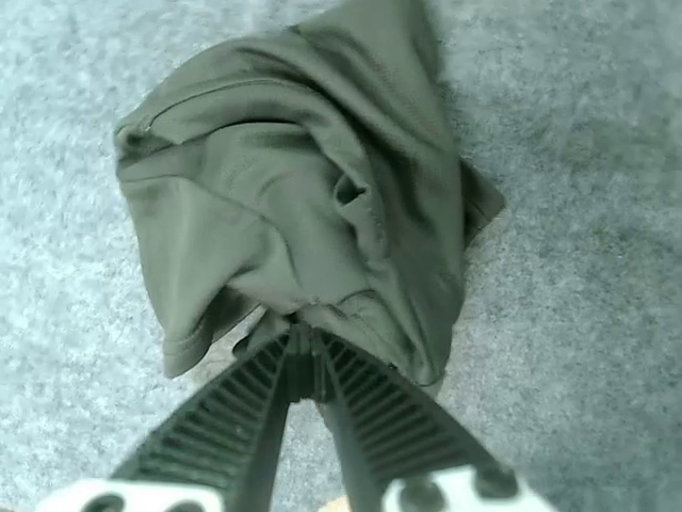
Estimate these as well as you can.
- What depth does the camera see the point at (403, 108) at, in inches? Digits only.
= 7.9
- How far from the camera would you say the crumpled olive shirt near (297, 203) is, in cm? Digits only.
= 19.5
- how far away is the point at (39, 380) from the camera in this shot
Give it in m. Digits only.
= 0.272
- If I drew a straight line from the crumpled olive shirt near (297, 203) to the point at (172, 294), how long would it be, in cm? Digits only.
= 7.8
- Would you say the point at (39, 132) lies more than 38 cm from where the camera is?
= no
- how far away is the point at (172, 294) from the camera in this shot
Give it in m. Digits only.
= 0.223
